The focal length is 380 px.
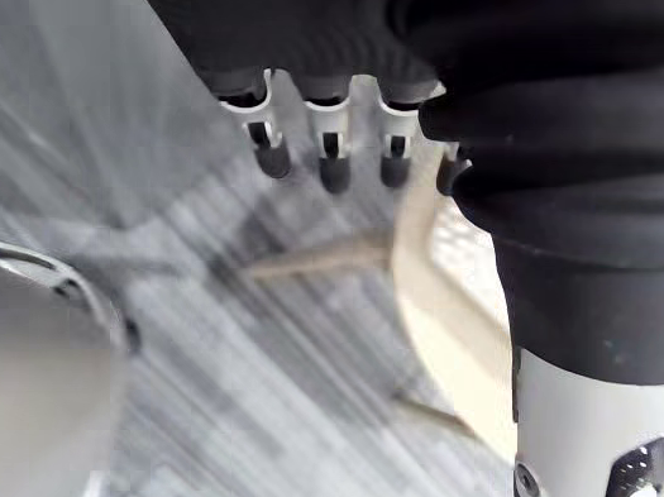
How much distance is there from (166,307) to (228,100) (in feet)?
1.602

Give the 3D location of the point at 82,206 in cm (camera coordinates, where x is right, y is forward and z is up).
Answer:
(-32.4, 53.2, 5.4)

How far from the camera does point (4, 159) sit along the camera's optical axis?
508 mm

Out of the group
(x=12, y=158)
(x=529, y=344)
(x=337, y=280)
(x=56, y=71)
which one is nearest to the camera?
(x=529, y=344)

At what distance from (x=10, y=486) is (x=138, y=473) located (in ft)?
1.281

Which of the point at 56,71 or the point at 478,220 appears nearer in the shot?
the point at 478,220

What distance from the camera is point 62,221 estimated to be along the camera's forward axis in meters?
0.521

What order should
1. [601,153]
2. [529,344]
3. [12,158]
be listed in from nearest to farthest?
[601,153] → [529,344] → [12,158]

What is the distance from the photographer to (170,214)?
569 millimetres

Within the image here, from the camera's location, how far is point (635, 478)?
0.182ft

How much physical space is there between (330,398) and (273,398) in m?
0.095

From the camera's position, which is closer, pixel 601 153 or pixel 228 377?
pixel 601 153

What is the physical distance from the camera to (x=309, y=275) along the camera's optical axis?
0.637 m

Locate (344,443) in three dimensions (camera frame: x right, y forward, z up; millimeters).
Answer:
(21, 623, -323)

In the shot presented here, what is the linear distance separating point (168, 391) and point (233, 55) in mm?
548

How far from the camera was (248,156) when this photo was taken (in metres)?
0.623

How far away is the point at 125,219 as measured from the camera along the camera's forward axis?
0.500 meters

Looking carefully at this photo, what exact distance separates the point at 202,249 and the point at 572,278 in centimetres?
57.6

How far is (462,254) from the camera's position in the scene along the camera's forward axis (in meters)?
0.204

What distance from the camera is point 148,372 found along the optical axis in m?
0.534

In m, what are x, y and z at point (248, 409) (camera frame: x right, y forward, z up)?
(-0.124, 0.576, -0.240)

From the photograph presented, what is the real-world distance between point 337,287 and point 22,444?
1.605ft
